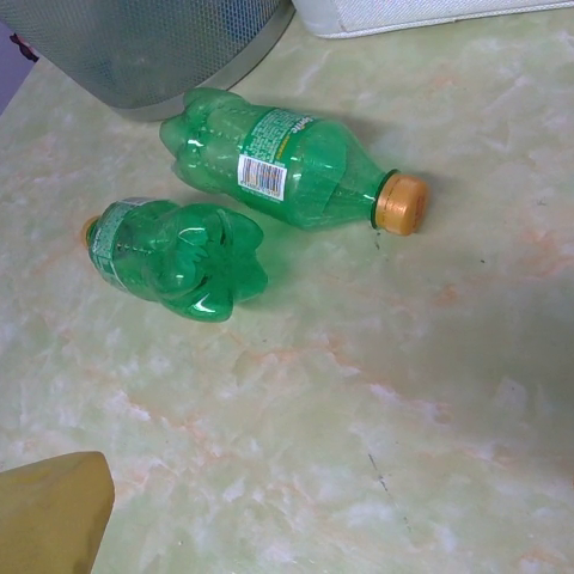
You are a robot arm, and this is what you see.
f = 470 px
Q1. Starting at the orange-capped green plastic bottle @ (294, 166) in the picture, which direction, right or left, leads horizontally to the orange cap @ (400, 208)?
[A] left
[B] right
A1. [B]

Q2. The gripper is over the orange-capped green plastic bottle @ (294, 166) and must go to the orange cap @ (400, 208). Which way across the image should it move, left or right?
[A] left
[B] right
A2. [B]

